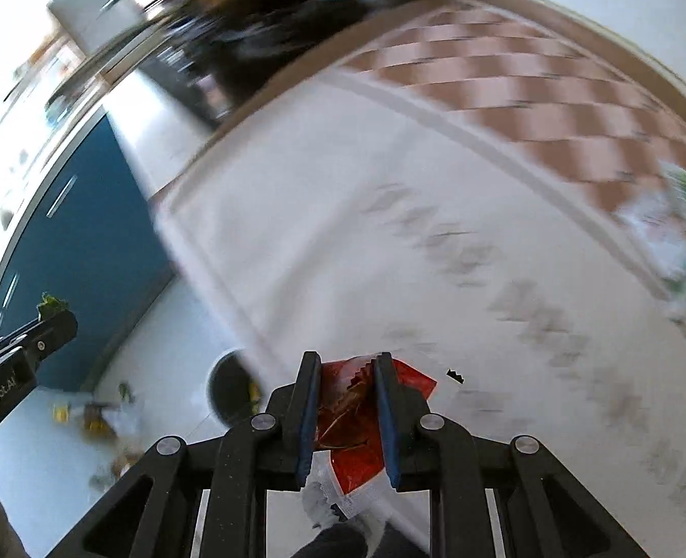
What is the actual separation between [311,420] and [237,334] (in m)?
0.136

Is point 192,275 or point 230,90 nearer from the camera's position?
point 192,275

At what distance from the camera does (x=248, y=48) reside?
0.353 m

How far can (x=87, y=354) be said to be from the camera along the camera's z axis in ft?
3.455

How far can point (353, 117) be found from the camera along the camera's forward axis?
24.9 centimetres

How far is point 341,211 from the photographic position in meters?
0.217

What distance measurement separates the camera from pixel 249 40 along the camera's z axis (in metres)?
0.335

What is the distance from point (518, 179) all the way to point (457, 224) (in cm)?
6.4

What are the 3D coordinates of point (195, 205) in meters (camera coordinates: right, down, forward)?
(-0.133, -0.066, 0.257)

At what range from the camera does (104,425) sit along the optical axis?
98.6 cm

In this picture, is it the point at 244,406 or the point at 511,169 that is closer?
the point at 511,169

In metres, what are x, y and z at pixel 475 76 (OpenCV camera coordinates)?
(0.128, -0.196, 0.239)

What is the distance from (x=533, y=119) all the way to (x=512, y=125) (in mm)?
25

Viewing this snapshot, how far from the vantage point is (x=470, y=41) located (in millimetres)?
263

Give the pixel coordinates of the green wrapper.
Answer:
(51,305)

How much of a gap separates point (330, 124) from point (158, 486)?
273 millimetres

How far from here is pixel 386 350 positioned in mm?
178

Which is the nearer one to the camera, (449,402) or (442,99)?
(449,402)
